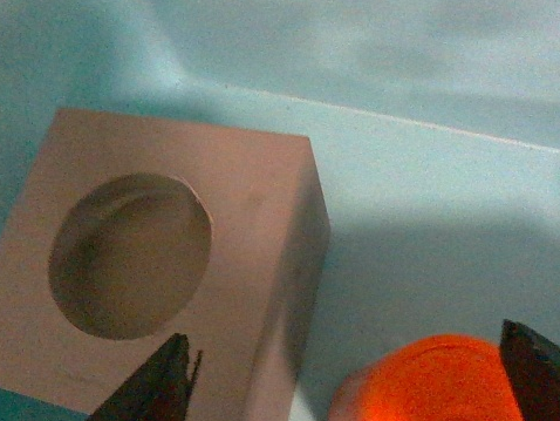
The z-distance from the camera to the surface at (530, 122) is 19 cm.
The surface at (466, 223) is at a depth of 19 cm.
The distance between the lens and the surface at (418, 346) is 11 cm.
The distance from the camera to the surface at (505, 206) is 19 cm.
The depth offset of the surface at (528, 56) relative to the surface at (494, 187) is -3 cm.
